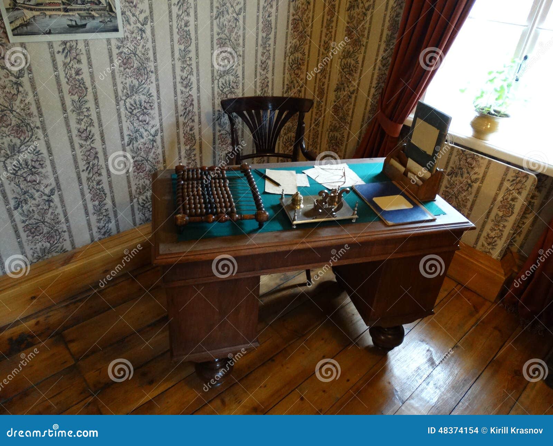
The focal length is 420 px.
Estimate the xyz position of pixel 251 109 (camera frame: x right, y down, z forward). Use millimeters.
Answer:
(-152, -695, 2557)

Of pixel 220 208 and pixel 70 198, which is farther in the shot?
pixel 70 198

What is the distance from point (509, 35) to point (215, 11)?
5.45ft

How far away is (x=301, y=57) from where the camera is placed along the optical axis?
2971mm

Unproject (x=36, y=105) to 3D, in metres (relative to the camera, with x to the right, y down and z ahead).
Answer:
(-1.13, -0.55, 1.95)

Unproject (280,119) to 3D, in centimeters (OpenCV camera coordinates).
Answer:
(3, -65, 262)

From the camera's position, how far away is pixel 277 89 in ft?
9.64

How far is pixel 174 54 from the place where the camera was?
2.31 m

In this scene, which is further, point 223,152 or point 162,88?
point 223,152

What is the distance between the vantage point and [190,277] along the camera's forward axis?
1.48 m

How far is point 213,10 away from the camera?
7.72ft

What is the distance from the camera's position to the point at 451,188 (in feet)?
8.32

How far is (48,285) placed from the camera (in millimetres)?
2256

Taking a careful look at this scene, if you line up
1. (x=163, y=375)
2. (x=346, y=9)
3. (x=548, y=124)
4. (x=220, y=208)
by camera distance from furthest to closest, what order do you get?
(x=346, y=9) > (x=548, y=124) > (x=163, y=375) > (x=220, y=208)

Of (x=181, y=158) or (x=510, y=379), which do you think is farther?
(x=181, y=158)

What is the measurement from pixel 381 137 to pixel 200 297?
1741 millimetres

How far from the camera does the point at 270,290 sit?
2.48 metres

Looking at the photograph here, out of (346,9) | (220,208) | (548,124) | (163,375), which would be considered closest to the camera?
(220,208)

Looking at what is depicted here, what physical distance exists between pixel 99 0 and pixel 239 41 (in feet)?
2.83

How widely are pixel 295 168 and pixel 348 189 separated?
38 cm

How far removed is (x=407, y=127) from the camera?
2.68 meters

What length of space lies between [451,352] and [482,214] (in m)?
0.83

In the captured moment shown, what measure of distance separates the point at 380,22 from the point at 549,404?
2283 mm
